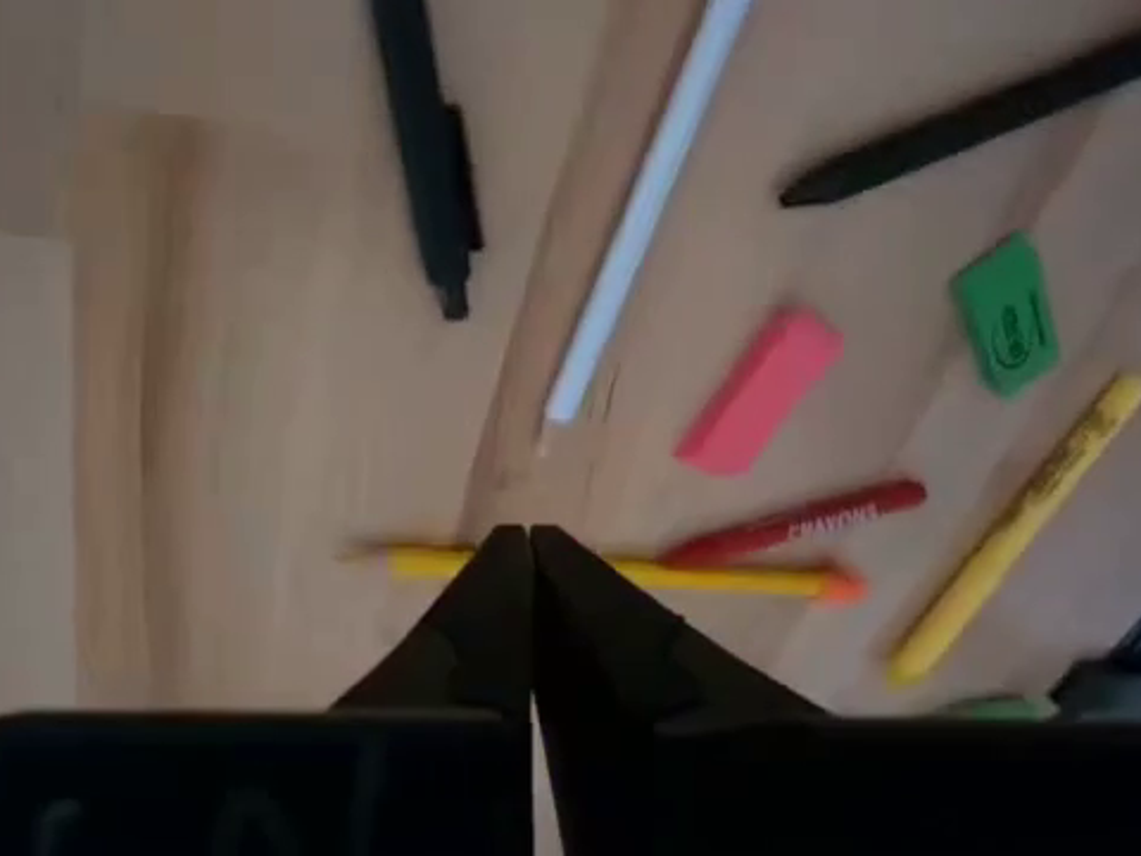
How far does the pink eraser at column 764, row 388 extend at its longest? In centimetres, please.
Around 5.0 centimetres, longest side.
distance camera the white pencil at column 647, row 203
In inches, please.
It's roughly 6.6 inches from the lens.
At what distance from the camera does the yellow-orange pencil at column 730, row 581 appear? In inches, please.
Its depth is about 9.4 inches.
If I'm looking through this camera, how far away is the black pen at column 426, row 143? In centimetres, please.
Roughly 14.6 centimetres from the viewpoint.
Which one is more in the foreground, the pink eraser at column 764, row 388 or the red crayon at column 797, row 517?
The pink eraser is nearer.
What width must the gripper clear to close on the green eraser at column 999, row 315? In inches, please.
Something like 1.0 inches.
